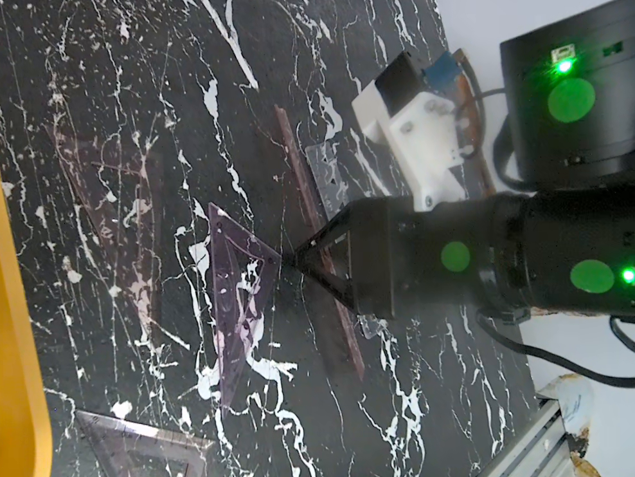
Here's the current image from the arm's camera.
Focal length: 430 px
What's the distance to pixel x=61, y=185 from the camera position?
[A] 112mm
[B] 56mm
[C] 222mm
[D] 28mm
[C] 222mm
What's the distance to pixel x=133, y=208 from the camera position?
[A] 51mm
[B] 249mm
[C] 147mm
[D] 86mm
[B] 249mm
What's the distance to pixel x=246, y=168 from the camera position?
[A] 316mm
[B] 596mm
[A] 316mm
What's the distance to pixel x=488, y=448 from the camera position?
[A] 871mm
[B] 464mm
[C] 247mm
[B] 464mm
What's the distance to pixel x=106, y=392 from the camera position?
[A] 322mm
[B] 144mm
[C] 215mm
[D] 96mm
[C] 215mm
